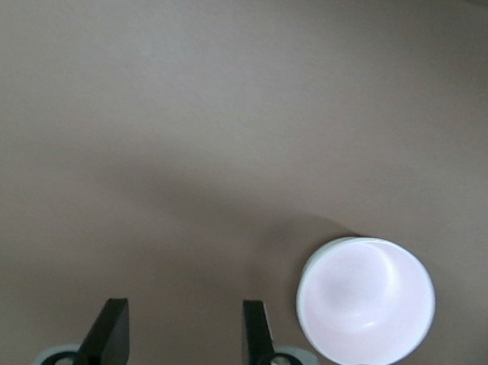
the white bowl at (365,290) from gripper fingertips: 325 millimeters
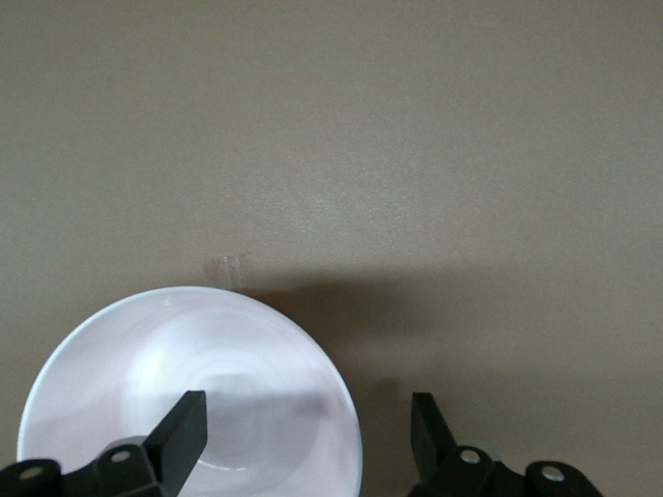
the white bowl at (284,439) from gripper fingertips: 28 millimeters
